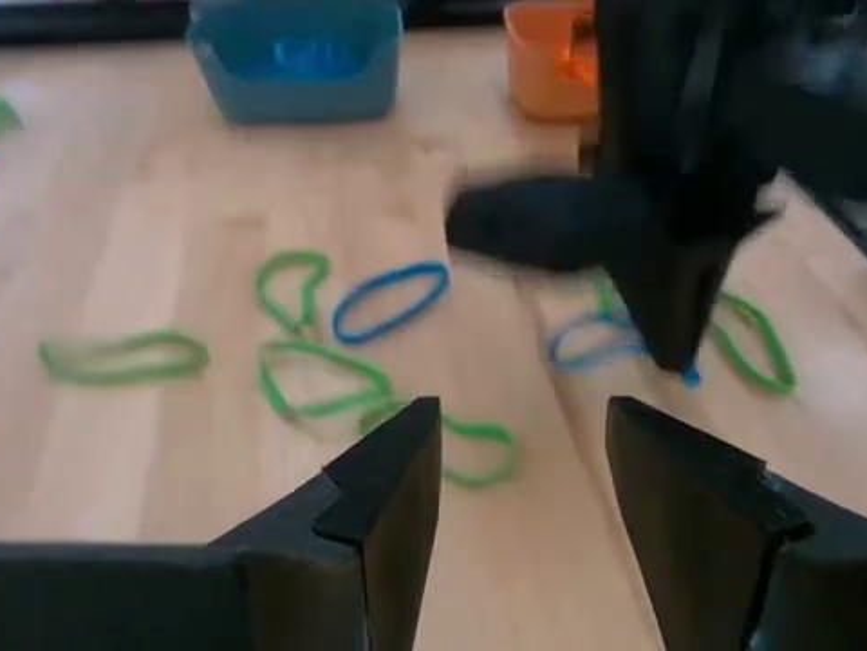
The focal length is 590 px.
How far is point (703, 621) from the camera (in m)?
0.073
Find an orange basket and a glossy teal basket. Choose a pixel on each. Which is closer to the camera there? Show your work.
Orange basket: at (550, 56), depth ≈ 42.7 cm
Glossy teal basket: at (297, 56), depth ≈ 48.0 cm
Comparison: 42.7 < 48.0
Closer to the camera: orange basket
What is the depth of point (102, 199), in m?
0.379
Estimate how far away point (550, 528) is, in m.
0.240
